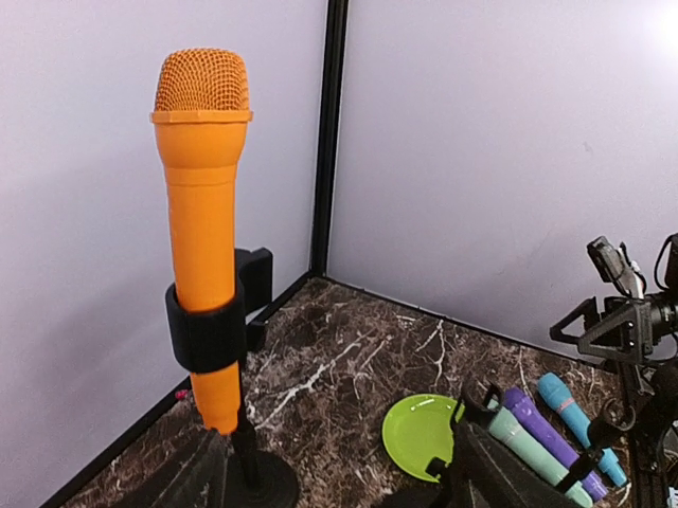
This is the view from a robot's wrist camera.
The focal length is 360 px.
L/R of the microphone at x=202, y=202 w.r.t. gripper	left
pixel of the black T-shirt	not in view
